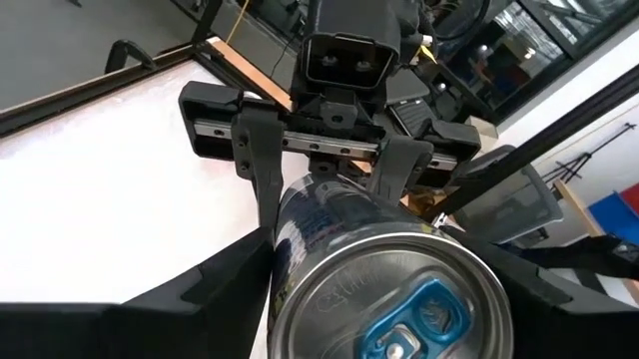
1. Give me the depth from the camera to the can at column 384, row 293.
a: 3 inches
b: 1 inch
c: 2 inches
a
